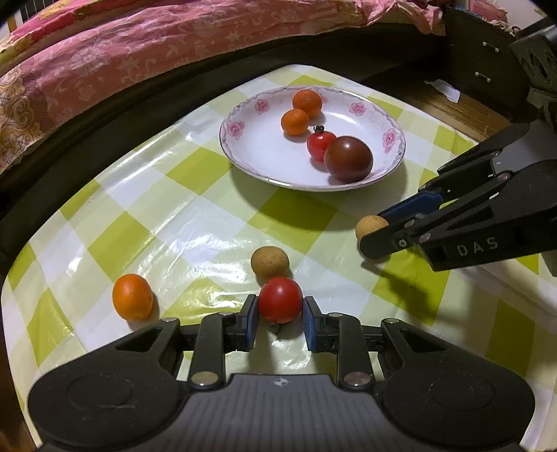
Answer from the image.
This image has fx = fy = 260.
Prompt: From the camera, how far is point (371,252)? (in cm) Leave out the unit.
Response: 17.4

Prompt: Which is farther away in this picture, point (76,119) or point (461,263)?
Response: point (76,119)

Prompt: What's the spatial distance between point (408,57) and point (371,252)? (in cm) Leave out the unit.
Response: 101.3

Prompt: I want the one farther from the camera, point (294,212) or point (438,74).
Response: point (438,74)

Prompt: How far is point (408,57) from me, looking through this camera? (in cm) Leave out the unit.
Response: 73.0

Prompt: What's the camera's distance to point (477,312)? (in cm) Leave out the unit.
Response: 16.3

Prompt: For the log: distance between point (477,312) and point (438,74)? (in cm) Leave out the unit.
Response: 154.2

